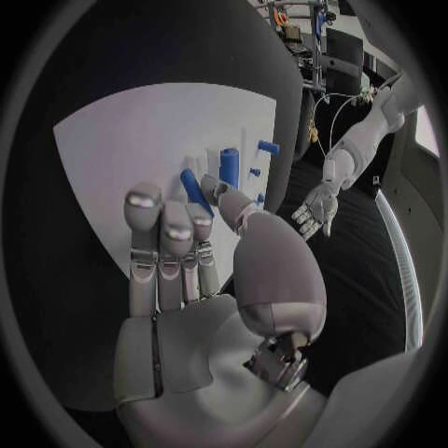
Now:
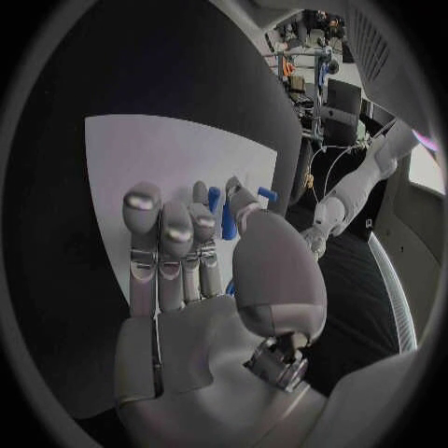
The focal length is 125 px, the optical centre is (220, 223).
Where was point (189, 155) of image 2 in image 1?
[178, 119]
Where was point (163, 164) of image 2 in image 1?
[150, 135]
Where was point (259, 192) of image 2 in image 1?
[260, 147]
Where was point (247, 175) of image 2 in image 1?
[244, 129]
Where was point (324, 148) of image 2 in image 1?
[327, 99]
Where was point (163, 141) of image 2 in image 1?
[147, 111]
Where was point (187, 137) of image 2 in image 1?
[172, 101]
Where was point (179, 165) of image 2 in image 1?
[168, 132]
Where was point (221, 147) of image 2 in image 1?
[213, 104]
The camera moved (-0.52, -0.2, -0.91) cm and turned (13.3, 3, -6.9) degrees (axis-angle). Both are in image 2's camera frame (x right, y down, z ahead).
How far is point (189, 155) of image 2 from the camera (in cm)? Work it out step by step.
Same point in image 1: (178, 119)
Lens distortion: too large to triangulate
Estimated depth ≈ 13.1 cm
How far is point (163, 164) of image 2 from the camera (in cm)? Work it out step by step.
Same point in image 1: (150, 135)
Lens distortion: too large to triangulate
Estimated depth ≈ 11.3 cm
